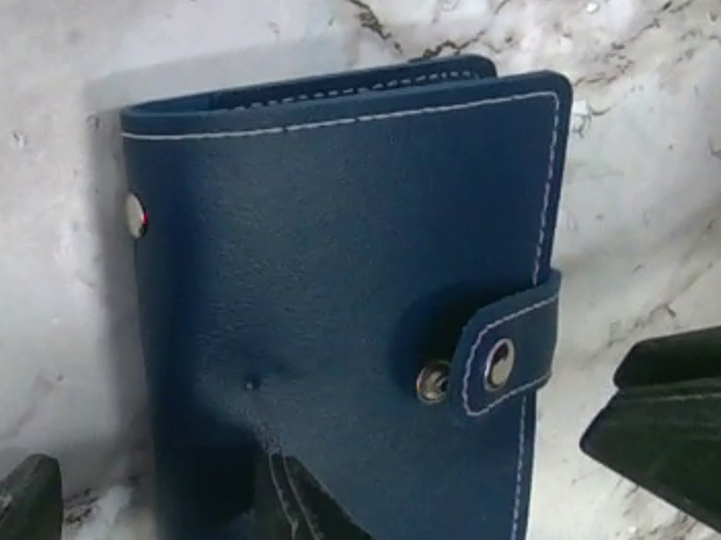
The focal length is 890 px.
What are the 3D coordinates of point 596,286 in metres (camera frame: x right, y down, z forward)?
(0.053, 0.004, 0.218)

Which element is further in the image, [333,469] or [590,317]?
[590,317]

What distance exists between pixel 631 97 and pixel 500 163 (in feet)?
0.20

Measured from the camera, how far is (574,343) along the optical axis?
0.22m

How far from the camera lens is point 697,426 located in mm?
148

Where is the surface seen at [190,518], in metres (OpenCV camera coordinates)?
(-0.029, 0.043, 0.149)

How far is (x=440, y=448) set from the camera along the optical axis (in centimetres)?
17.0

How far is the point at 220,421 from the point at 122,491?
0.085 ft

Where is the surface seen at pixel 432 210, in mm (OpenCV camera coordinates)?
(11, -9, 152)

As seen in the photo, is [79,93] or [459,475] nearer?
[79,93]

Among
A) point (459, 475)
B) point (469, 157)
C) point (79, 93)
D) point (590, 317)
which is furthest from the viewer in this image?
point (590, 317)

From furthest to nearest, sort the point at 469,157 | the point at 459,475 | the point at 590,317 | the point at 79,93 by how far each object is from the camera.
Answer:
the point at 590,317 → the point at 459,475 → the point at 469,157 → the point at 79,93

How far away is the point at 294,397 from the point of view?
0.491 feet

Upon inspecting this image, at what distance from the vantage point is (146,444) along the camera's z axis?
154mm

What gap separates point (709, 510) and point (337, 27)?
4.02 inches

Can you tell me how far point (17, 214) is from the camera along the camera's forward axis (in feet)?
0.42

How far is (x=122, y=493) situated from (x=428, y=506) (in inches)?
2.32

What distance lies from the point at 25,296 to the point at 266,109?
47mm

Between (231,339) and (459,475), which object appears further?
(459,475)

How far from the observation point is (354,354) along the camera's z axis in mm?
153

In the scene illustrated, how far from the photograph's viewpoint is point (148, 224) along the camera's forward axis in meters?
0.13

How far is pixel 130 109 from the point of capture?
13.4cm

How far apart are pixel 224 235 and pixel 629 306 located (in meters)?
0.13
